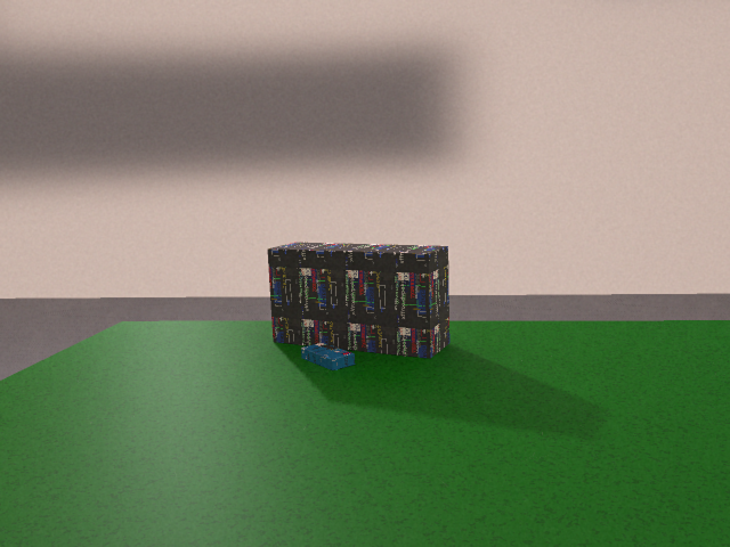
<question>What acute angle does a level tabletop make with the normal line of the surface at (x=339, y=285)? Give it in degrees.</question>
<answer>0</answer>
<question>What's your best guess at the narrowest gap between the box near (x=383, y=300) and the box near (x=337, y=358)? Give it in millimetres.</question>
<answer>18</answer>
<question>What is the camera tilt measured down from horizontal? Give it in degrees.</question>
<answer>10</answer>
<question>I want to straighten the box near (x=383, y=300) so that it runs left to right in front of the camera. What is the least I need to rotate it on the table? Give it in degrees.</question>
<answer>26</answer>
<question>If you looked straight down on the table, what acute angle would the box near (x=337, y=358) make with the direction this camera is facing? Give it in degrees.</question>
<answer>37</answer>
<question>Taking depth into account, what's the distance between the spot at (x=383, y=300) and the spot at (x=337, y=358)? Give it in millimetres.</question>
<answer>77</answer>
